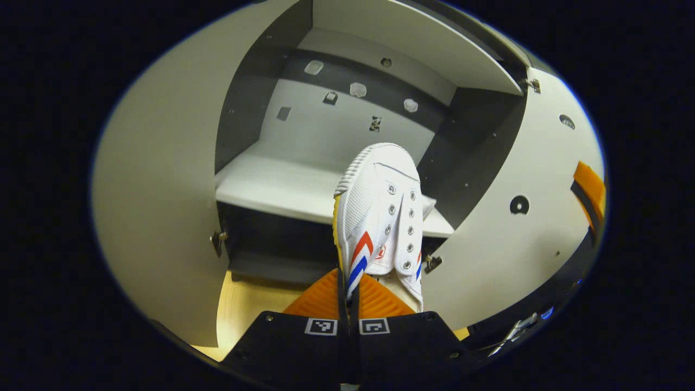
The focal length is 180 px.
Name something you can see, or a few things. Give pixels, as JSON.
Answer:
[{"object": "wooden floor", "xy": [244, 304]}, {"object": "shoe cabinet", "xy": [304, 162]}]

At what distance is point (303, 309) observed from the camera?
7.7cm
